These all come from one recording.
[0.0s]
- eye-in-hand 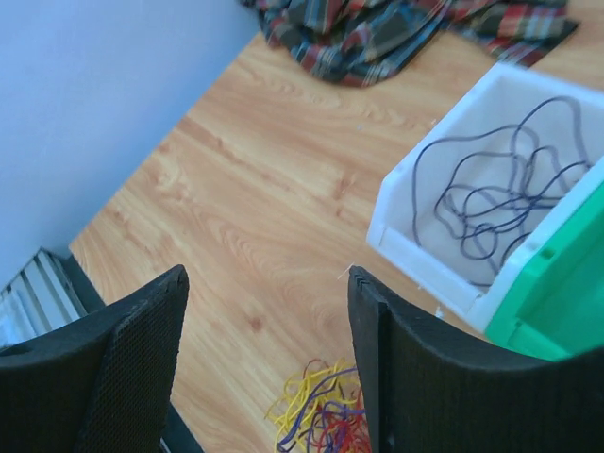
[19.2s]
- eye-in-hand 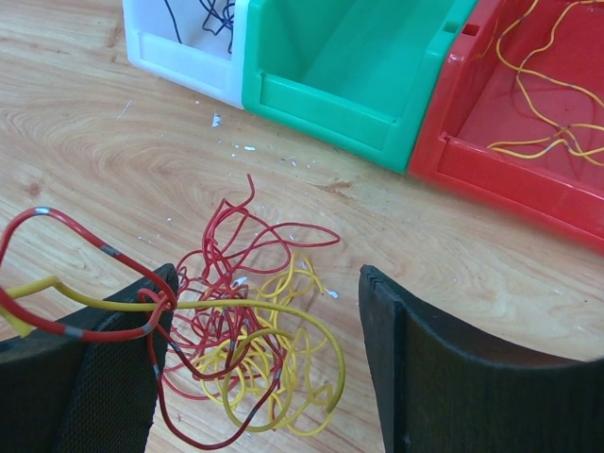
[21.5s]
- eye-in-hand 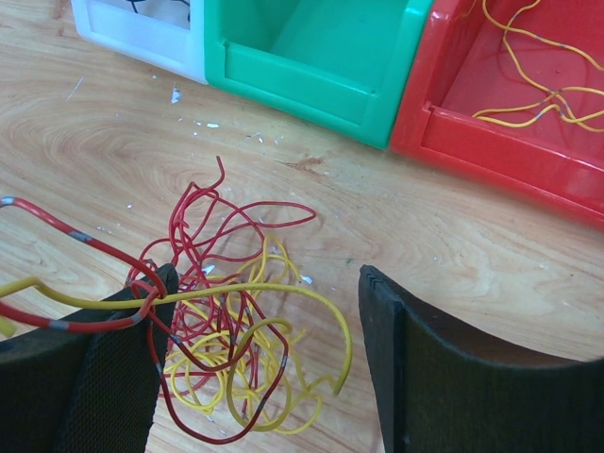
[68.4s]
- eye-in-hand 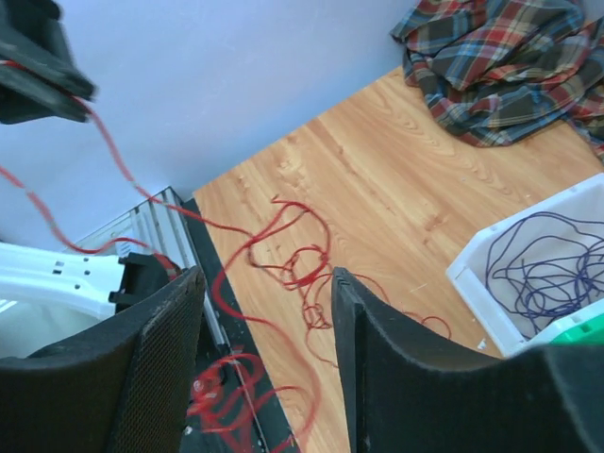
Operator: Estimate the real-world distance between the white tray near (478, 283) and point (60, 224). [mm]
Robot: approximately 697 millimetres
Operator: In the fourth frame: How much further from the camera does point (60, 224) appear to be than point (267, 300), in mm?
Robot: approximately 167 millimetres
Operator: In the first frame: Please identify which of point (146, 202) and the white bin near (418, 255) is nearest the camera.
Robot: the white bin near (418, 255)
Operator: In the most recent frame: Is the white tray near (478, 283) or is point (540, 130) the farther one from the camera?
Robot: point (540, 130)
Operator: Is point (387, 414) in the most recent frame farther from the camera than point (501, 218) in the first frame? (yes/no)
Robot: no
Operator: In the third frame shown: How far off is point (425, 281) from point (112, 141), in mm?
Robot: approximately 234 millimetres
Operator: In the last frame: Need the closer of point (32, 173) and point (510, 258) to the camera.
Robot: point (510, 258)
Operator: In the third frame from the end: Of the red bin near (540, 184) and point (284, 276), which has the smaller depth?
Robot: the red bin near (540, 184)
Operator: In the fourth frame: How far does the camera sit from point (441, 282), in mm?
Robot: approximately 495 millimetres
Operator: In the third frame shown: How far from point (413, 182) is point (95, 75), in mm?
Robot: approximately 258 millimetres
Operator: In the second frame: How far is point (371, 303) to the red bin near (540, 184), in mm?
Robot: approximately 123 millimetres
